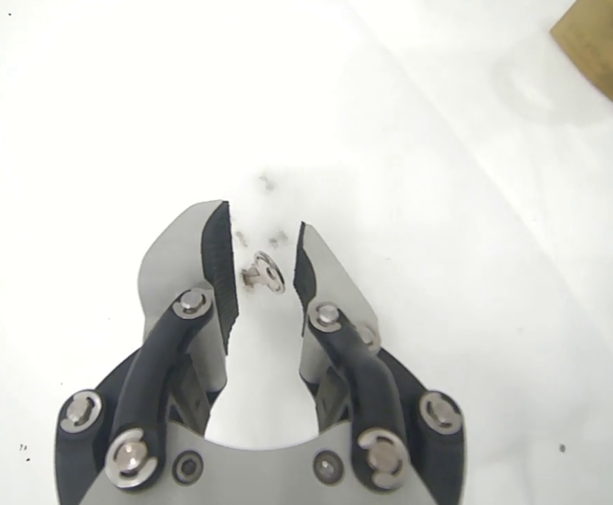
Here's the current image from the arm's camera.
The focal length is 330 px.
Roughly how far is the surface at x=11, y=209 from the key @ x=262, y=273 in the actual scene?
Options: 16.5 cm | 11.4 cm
16.5 cm

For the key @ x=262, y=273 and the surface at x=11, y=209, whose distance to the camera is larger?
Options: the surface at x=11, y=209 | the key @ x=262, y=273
the surface at x=11, y=209

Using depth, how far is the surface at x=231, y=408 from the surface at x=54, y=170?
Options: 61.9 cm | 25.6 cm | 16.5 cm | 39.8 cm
16.5 cm

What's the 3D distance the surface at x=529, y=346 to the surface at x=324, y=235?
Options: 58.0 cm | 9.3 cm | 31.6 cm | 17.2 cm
9.3 cm

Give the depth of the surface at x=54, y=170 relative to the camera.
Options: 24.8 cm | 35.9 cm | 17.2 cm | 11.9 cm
17.2 cm

